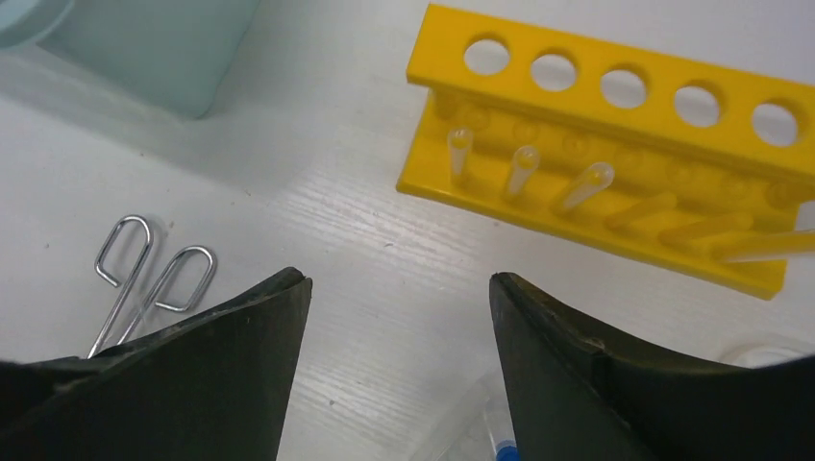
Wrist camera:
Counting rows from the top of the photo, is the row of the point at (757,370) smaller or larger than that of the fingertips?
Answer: Larger
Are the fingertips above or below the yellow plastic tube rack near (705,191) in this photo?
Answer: Below
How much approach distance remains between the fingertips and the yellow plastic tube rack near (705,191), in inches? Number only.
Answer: 3.7
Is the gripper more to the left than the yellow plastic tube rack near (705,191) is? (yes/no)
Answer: Yes
